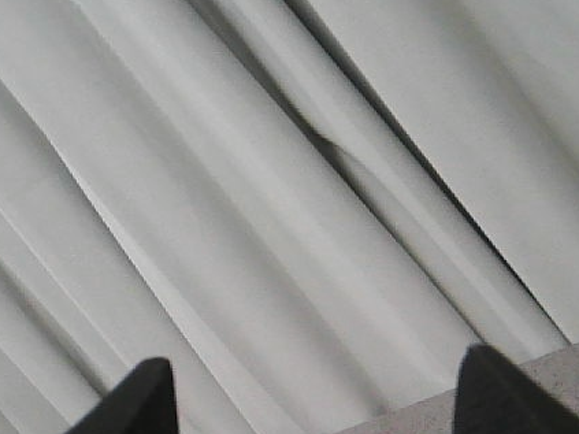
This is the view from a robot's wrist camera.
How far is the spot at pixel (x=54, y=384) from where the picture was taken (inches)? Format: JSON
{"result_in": 41.5}
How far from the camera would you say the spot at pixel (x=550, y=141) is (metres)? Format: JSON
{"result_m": 0.568}
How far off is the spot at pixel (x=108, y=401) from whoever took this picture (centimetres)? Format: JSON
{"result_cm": 9.7}
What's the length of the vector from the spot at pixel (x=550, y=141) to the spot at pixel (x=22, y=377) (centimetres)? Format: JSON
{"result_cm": 91.2}
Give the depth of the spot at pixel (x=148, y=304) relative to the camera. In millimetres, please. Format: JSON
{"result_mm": 903}
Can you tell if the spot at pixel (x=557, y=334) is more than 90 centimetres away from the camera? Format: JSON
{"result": false}
